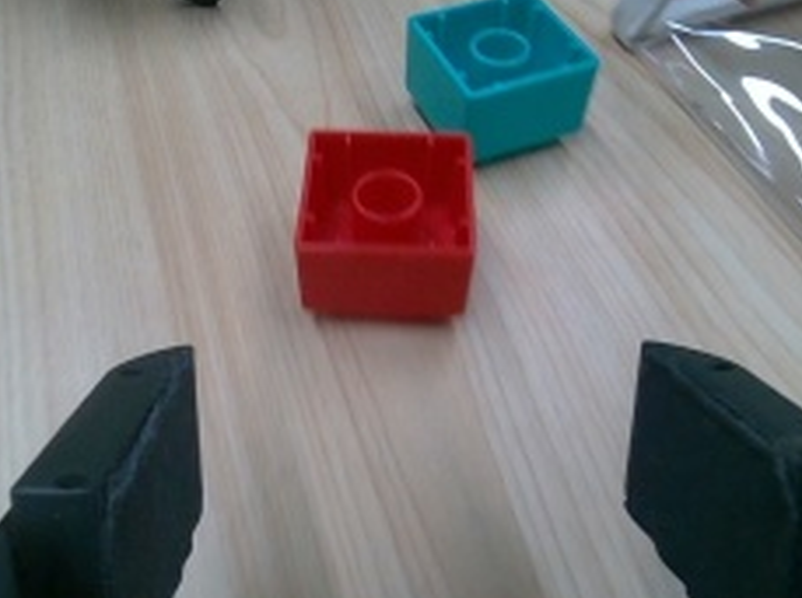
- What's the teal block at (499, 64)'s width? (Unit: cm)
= 4.1
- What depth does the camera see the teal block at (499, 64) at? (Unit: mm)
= 163
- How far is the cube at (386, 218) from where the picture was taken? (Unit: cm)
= 13.7
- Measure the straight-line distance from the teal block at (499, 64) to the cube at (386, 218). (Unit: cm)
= 5.2
